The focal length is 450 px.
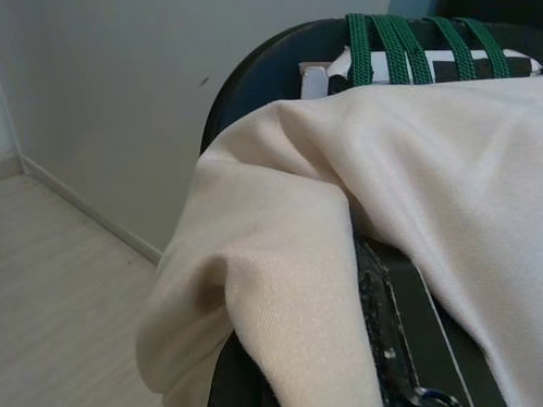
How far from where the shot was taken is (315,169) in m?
0.098

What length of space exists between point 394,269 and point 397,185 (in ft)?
0.072

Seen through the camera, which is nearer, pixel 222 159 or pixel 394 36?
pixel 222 159

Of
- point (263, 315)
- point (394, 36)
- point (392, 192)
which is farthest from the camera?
point (394, 36)

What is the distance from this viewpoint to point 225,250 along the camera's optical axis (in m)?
0.073

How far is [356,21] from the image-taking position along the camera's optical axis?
0.368 meters

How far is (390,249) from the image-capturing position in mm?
76

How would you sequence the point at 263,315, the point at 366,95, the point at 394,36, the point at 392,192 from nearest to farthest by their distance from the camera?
the point at 263,315 → the point at 392,192 → the point at 366,95 → the point at 394,36

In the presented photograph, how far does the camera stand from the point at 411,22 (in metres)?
0.383

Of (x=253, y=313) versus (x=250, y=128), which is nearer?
(x=253, y=313)

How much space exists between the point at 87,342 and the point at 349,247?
105.6 centimetres

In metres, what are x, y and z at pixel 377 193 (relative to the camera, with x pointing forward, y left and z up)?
(0.082, -0.020, 0.002)

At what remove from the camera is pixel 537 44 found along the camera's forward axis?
41.0cm

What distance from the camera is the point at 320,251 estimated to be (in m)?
0.067

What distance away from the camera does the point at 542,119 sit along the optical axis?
0.093 metres

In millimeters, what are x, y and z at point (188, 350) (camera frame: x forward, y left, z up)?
(98, 18, -33)

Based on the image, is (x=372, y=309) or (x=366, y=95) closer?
(x=372, y=309)

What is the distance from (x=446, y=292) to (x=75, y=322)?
110.5 centimetres

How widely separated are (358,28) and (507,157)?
30.9cm

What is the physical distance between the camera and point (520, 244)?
2.80 inches

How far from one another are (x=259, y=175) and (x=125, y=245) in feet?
3.911

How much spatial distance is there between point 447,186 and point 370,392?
4.4cm

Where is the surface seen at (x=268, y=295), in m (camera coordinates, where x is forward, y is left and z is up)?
(0.061, 0.000, -0.013)
